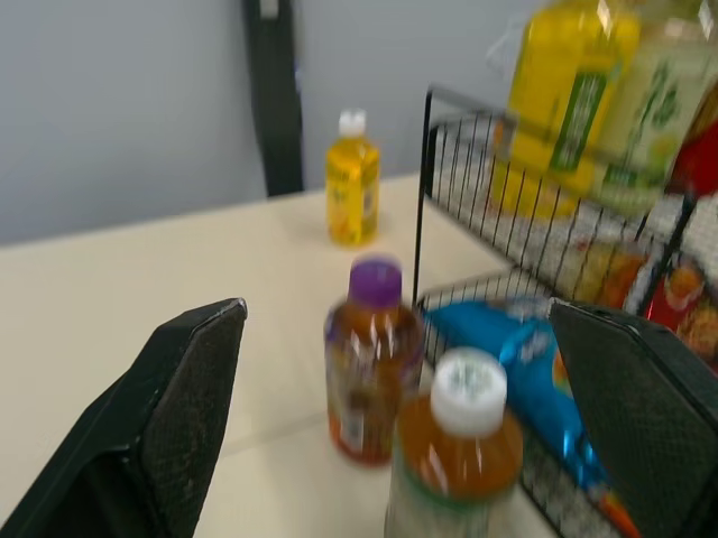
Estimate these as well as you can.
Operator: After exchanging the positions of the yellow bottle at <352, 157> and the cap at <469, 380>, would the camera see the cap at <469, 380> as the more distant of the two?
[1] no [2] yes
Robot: [2] yes
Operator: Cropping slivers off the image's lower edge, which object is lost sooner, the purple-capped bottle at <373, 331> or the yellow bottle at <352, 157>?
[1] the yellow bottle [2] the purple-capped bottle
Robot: [2] the purple-capped bottle
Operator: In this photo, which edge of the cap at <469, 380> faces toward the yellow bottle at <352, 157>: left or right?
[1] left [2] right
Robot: [1] left
